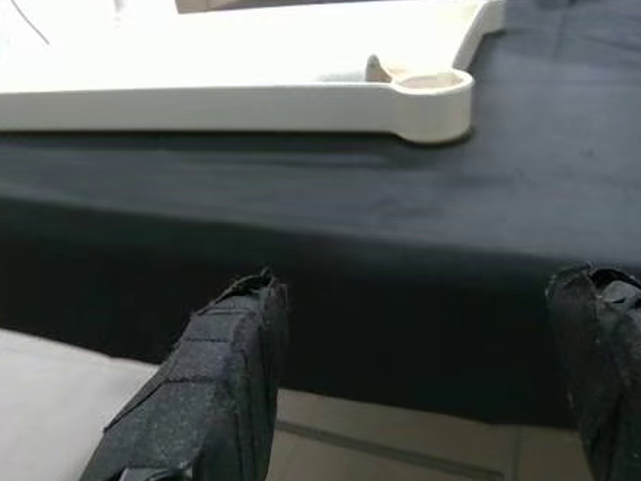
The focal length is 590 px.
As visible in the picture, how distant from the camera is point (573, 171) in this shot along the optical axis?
33.2 cm

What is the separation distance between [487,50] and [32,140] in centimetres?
43.9

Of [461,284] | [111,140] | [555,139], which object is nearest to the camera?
[461,284]

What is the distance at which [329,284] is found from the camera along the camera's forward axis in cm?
31.5

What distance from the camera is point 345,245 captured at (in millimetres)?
308

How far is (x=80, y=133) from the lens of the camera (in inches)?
20.76

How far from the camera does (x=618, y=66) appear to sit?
0.499 m

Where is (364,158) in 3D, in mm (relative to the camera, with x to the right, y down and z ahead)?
(30, -54, 393)

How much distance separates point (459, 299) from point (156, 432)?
23.3 cm

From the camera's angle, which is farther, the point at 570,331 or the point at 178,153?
the point at 178,153

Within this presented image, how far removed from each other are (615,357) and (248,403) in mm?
50

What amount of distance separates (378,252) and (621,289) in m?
0.216

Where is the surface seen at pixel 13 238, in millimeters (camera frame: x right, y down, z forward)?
(-207, -1, 420)

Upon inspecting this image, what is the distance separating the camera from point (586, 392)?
0.287 feet

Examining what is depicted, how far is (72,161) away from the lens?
1.524 ft

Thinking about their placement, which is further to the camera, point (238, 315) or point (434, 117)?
point (434, 117)

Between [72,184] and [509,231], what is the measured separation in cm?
29.8

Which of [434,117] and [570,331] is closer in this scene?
[570,331]

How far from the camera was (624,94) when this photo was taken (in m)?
0.436

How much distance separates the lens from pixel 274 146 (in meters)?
0.434

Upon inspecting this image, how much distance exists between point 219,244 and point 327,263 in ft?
0.223

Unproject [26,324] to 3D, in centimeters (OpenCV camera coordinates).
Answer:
(-21.3, 6.1, 45.2)

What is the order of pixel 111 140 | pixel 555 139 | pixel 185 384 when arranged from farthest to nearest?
pixel 111 140 → pixel 555 139 → pixel 185 384
